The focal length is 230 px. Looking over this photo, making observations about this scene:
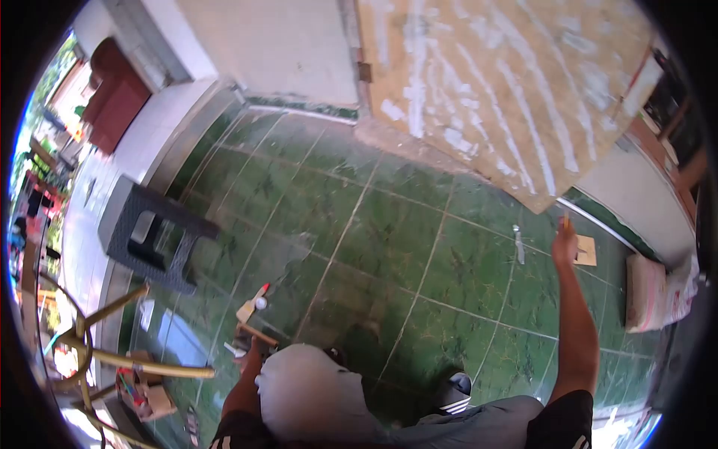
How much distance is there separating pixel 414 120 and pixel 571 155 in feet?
1.876

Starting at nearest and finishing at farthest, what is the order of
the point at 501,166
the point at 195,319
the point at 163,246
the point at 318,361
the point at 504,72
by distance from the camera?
the point at 318,361 → the point at 504,72 → the point at 501,166 → the point at 195,319 → the point at 163,246

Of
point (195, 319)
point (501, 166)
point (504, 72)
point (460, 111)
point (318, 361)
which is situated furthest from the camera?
point (195, 319)

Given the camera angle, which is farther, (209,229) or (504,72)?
(209,229)

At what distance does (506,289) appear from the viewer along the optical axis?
25.95 inches

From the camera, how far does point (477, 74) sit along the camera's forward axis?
0.450m

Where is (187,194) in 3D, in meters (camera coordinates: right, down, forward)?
(-0.913, -0.173, 0.955)

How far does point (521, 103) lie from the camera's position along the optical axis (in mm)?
425

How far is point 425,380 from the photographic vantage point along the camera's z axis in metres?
0.574

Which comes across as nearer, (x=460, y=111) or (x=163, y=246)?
(x=460, y=111)

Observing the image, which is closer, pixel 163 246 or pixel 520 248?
pixel 520 248

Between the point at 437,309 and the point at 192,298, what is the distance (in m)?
0.979

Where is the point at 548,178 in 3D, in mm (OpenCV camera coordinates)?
(596, -156, 540)

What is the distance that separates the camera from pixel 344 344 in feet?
2.155

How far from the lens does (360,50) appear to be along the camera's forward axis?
61.7 cm

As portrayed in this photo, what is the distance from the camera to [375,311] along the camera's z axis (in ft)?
2.261

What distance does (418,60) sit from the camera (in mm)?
538

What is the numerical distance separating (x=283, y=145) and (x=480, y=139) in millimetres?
832

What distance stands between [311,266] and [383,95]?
68.8 centimetres

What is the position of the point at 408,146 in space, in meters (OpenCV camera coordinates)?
(0.188, -0.322, 0.865)

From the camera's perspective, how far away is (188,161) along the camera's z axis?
934 millimetres

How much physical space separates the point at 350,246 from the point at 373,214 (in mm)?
141

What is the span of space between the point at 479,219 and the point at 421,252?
257 millimetres
